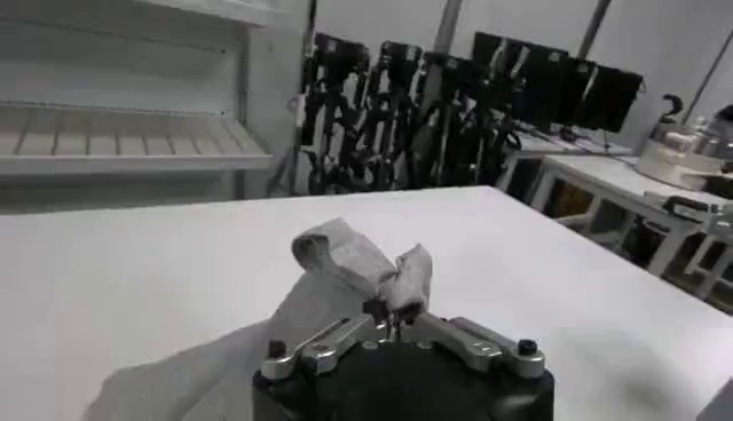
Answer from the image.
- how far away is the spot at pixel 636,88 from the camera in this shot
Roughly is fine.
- 205 cm
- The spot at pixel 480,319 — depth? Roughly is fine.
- 49 cm
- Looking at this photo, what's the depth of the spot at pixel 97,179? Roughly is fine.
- 117 cm
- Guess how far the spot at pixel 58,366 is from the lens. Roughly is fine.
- 32 cm
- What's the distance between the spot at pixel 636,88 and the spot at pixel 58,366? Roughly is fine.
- 258 cm
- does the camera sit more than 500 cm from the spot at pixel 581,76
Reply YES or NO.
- NO
